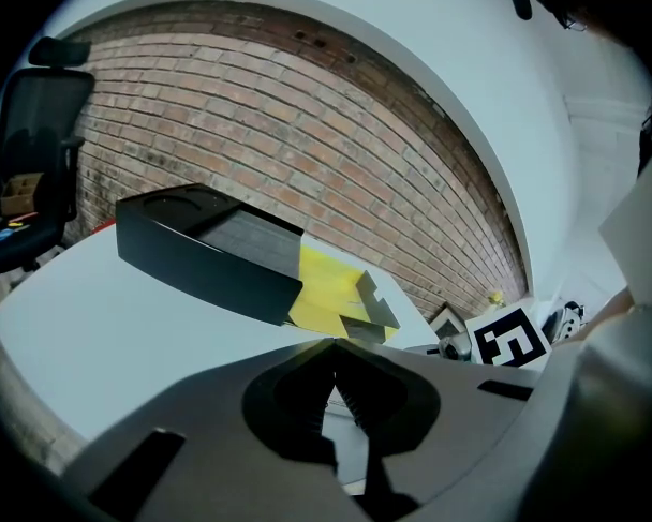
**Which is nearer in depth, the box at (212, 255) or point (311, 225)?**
the box at (212, 255)

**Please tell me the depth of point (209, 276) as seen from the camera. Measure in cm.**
15.9 cm

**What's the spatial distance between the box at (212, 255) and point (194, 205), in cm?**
11.8 cm

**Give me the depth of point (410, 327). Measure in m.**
0.381 m

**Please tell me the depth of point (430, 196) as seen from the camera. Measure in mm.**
574 mm

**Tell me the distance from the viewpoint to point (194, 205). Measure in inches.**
7.7 in

